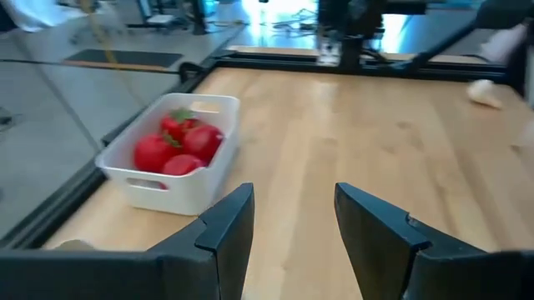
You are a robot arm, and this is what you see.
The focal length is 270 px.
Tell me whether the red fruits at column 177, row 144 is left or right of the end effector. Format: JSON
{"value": "left"}
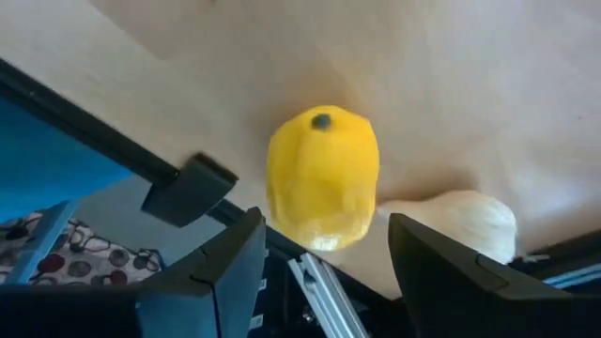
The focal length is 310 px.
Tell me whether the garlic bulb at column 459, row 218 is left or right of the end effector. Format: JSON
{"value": "right"}
